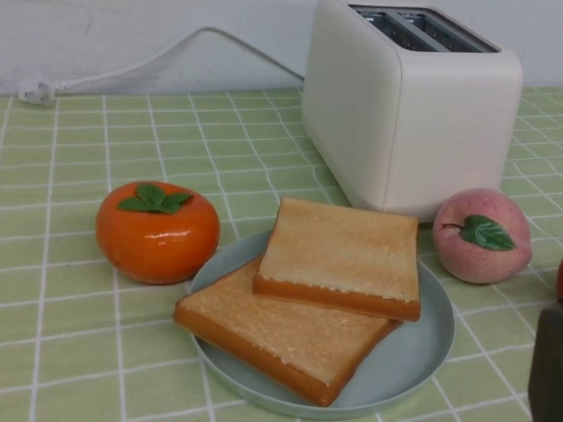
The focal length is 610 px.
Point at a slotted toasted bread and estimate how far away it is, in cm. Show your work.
Pixel: (340, 257)
Endpoints: (267, 243), (416, 271)
Size in the image = sqrt((416 - 267)^2 + (271 - 243)^2) = 152 px
Actual size: about 10.8 cm
Distance from the camera = focal length * actual size / size in the image = 610 * 10.8 / 152 = 43.3 cm
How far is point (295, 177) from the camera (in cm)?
61.1
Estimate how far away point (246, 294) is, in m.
0.402
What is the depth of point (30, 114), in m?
0.634
